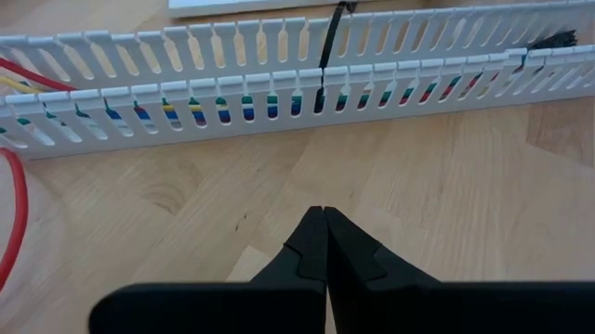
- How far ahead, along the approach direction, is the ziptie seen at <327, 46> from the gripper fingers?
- 0.111 m
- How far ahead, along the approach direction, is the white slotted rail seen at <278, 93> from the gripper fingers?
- 0.079 m
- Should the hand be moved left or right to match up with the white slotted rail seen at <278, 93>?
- Left
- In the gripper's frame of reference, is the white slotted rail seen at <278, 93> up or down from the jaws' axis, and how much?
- 0.038 m up
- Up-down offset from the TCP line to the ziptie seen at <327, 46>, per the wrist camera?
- 0.064 m up
